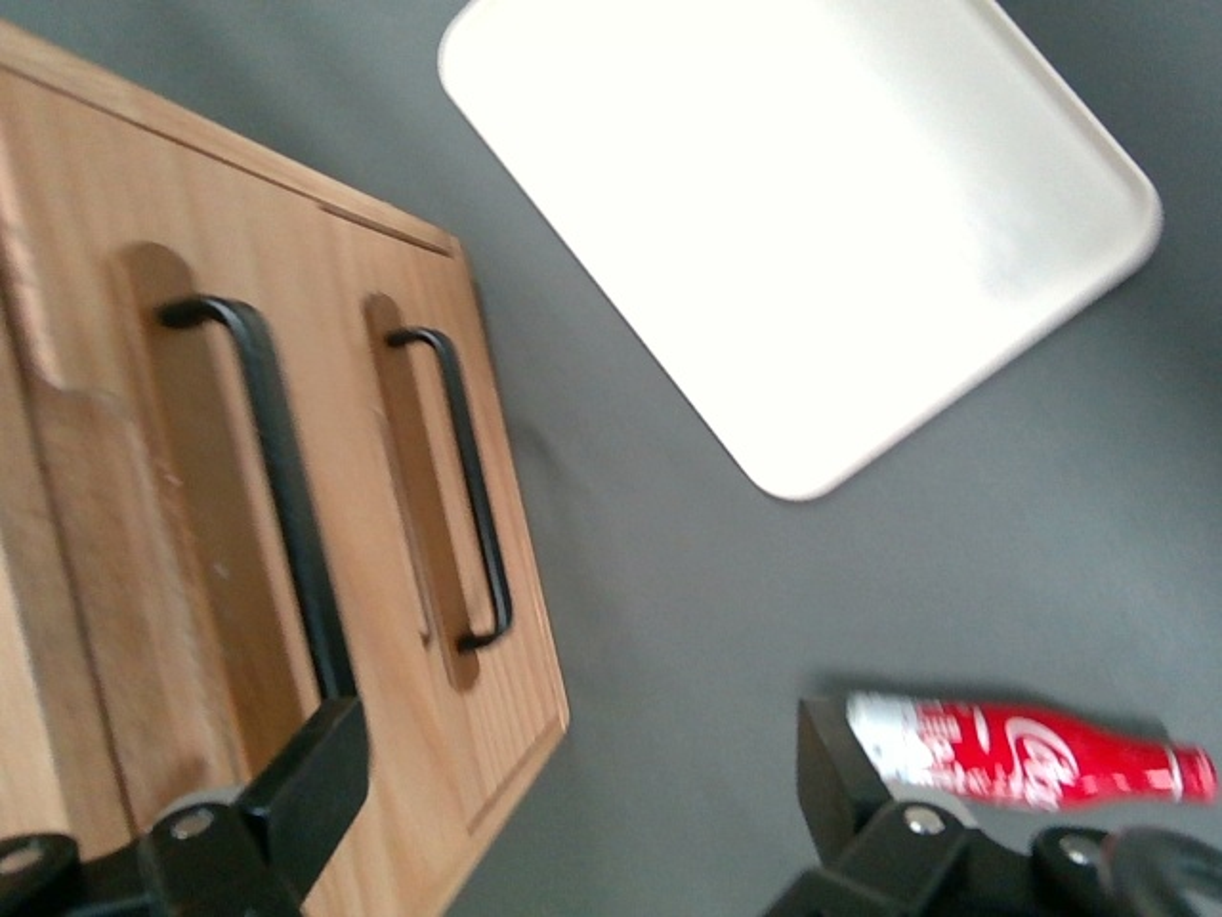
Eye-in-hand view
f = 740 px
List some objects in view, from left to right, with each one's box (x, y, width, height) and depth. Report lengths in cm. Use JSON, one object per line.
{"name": "wooden cabinet", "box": [0, 27, 567, 890], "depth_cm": 21.0}
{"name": "white tray", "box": [441, 0, 720, 499], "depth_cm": 44.2}
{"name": "red bottle", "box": [846, 693, 370, 117], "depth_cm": 40.8}

